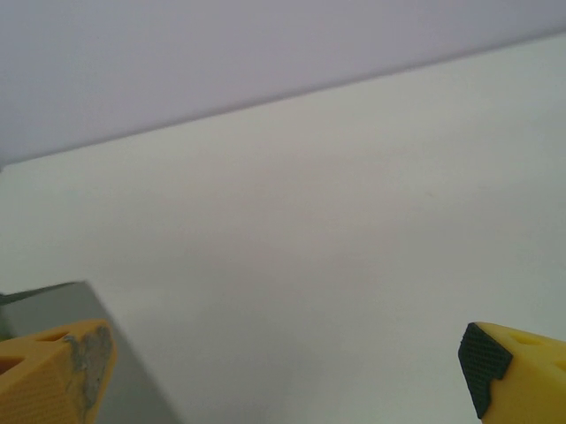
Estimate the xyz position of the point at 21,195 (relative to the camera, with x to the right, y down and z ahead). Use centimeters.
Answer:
(-48.9, -3.0, 63.4)

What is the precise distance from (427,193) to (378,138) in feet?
0.36

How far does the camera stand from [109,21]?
481 millimetres

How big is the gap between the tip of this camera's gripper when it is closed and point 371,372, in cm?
22.6

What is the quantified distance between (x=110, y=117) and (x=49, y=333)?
0.62 metres

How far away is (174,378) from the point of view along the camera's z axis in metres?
0.33

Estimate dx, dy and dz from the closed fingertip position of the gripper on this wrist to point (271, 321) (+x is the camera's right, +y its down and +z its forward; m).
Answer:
(-0.014, 0.072, 0.244)

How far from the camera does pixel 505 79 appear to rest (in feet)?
1.45

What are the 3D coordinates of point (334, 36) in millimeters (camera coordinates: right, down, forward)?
(70, -247, 484)

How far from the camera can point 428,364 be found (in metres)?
0.28

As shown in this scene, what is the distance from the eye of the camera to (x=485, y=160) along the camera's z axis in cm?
37.6

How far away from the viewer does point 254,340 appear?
0.33 m

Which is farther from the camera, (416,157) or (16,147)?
(16,147)

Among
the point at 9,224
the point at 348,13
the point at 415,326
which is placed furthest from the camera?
the point at 9,224

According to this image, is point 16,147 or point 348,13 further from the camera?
point 16,147

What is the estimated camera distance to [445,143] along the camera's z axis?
1.337 feet

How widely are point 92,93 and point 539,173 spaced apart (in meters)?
0.64

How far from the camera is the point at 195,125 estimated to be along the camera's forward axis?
1.963 feet

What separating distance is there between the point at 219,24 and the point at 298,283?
0.37 metres

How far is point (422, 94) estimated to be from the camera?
18.65 inches

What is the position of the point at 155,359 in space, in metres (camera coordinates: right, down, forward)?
(-0.133, 0.151, 0.351)

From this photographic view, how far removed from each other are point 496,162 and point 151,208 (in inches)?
17.44

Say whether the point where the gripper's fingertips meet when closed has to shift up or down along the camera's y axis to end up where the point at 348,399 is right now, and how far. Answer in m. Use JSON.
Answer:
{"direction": "down", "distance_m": 0.117}

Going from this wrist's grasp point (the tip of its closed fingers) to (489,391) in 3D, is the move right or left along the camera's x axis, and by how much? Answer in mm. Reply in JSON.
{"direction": "right", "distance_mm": 48}

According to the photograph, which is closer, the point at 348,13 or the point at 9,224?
the point at 348,13

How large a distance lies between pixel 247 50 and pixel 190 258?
311 mm

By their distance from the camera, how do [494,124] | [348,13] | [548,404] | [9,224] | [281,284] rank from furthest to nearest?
[9,224], [348,13], [494,124], [281,284], [548,404]
